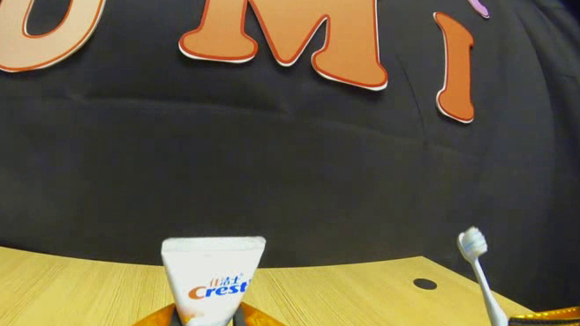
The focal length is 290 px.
Along the camera's viewing axis, the white toothpaste tube at [211, 285] is 10.6 cm out.
A straight line from the white toothpaste tube at [211, 285] to the spot at pixel [312, 198] would be 44.6 cm long.
In this photo, of the spot at pixel [364, 79] and the spot at pixel [174, 210], the one closer to the camera is the spot at pixel [174, 210].
The depth of the spot at pixel [312, 198] is 54.6 cm.
